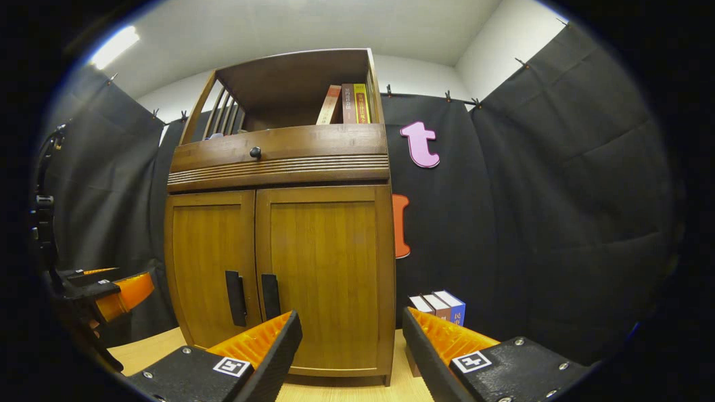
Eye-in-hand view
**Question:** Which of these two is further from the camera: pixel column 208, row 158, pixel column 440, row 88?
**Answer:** pixel column 440, row 88

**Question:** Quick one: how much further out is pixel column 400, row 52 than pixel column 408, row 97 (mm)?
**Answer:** about 598 millimeters

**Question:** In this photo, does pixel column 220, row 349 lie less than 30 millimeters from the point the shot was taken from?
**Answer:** no

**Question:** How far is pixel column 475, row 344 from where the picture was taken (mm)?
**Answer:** about 77 millimeters

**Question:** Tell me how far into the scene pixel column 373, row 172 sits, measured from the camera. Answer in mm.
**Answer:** about 435 millimeters

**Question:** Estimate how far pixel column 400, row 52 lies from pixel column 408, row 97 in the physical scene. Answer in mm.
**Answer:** about 1232 millimeters

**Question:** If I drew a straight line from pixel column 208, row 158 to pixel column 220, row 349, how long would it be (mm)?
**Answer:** about 494 millimeters

